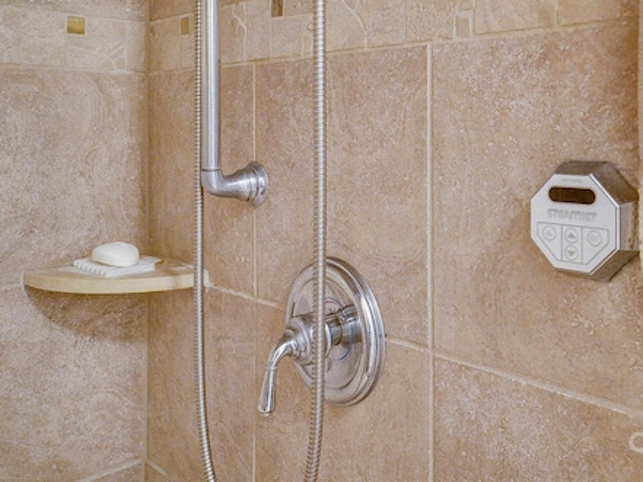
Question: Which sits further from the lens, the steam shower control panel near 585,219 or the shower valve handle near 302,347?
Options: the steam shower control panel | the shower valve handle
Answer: the shower valve handle

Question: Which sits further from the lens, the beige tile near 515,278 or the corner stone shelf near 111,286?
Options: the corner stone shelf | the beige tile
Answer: the corner stone shelf

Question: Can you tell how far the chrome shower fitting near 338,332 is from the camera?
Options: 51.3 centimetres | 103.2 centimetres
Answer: 103.2 centimetres

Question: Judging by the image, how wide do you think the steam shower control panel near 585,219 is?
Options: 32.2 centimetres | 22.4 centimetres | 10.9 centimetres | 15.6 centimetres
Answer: 10.9 centimetres

